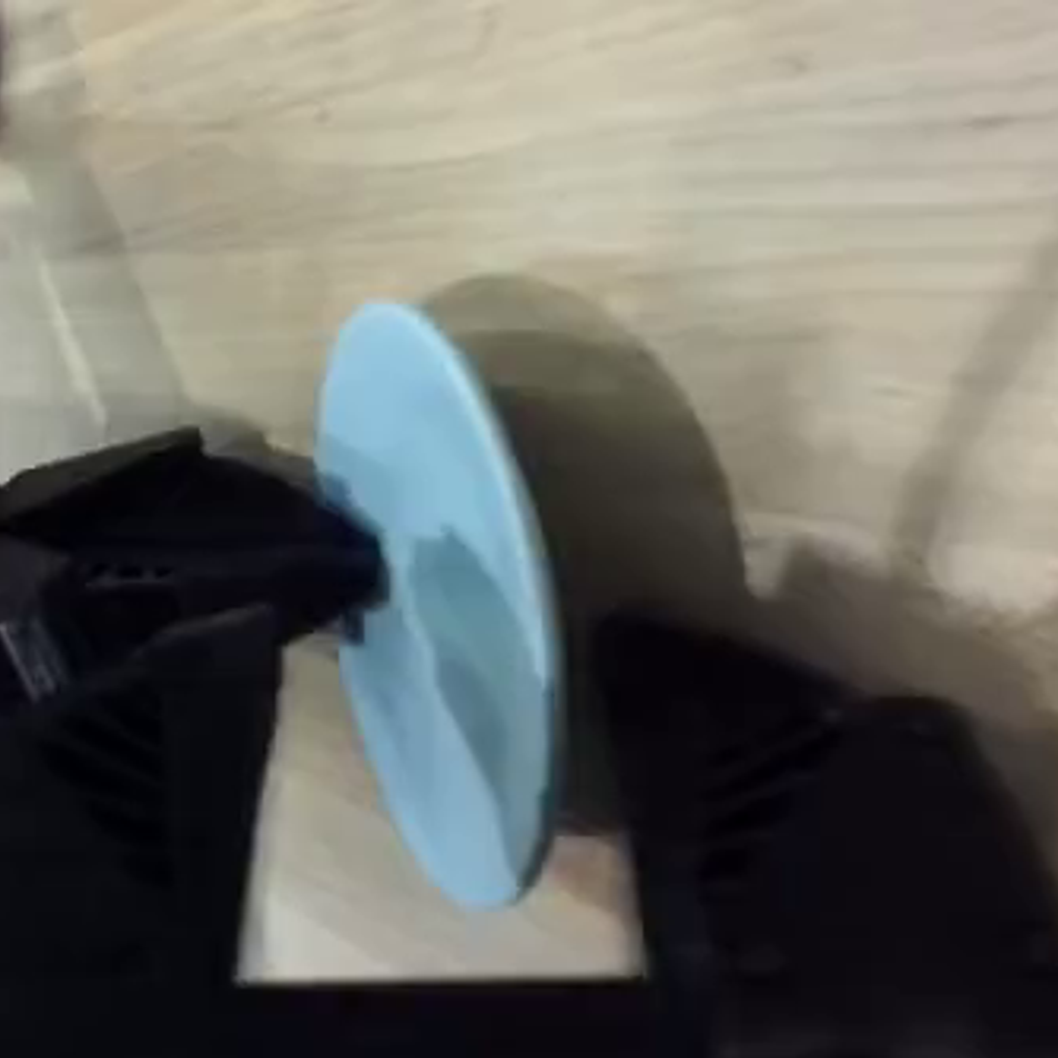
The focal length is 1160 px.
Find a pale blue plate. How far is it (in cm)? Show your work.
Position in the image: (448, 654)
Edge pixels: (410, 310), (480, 907)
Size in the image = sqrt((480 - 410)^2 + (907 - 310)^2) = 601 px
Actual size: about 10.7 cm
Distance from the camera = focal length * actual size / size in the image = 1160 * 10.7 / 601 = 20.7 cm
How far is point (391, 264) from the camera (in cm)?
24.0
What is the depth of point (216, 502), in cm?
25.7
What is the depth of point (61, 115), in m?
0.32
